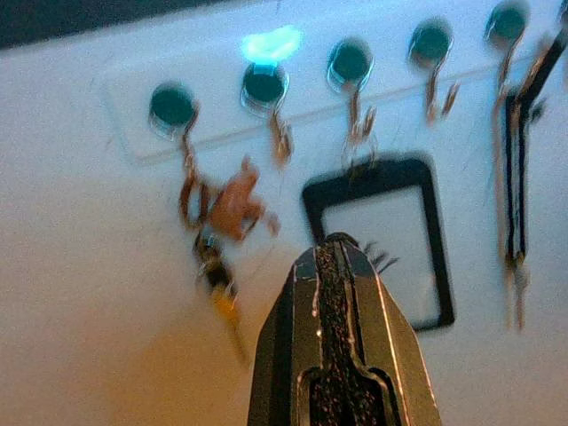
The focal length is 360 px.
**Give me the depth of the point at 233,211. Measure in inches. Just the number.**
6.0

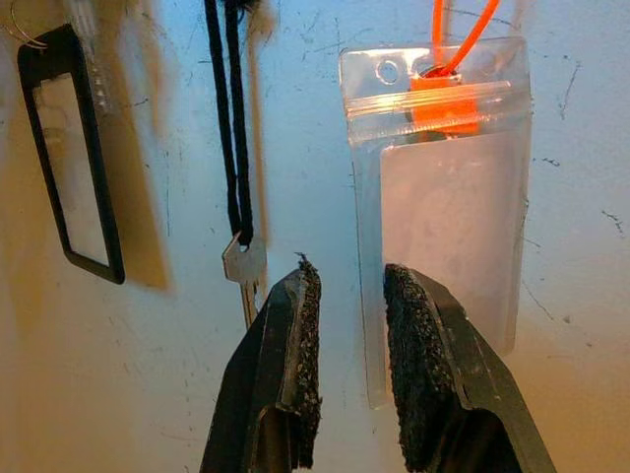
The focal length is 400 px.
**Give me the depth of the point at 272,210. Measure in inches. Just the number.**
5.8

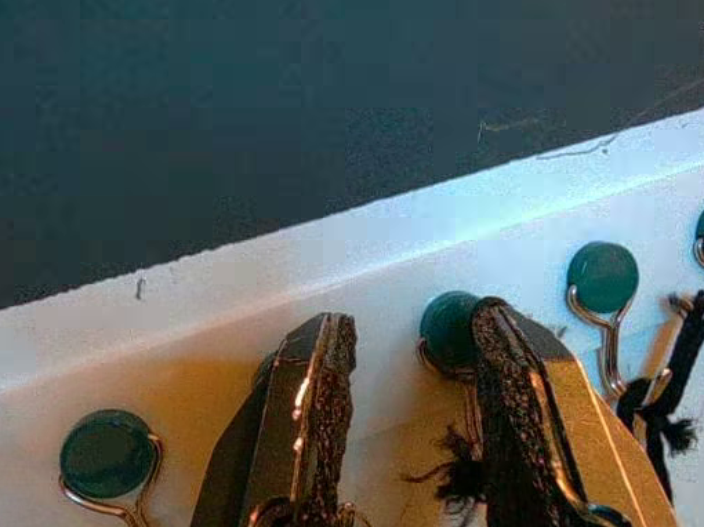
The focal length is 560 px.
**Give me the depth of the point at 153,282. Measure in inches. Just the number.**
4.7

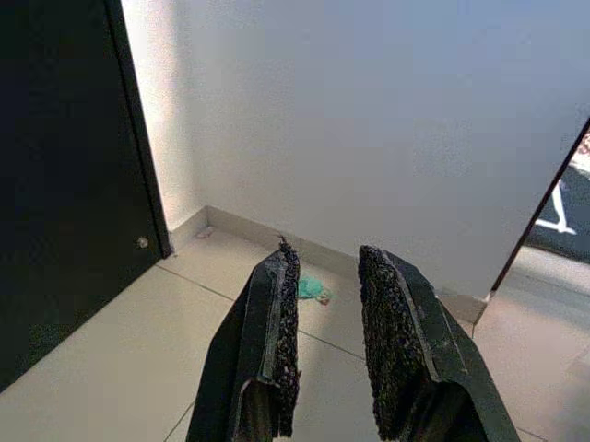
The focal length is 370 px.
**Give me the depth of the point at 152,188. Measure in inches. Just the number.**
41.5

